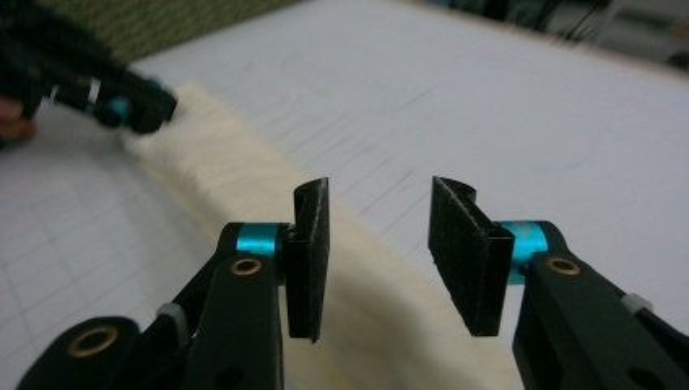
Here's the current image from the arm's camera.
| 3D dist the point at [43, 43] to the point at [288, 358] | 261mm |
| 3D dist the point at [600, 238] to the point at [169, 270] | 243mm |
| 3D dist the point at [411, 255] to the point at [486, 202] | 66mm |
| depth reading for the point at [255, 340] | 52mm |
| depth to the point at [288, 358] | 159mm |
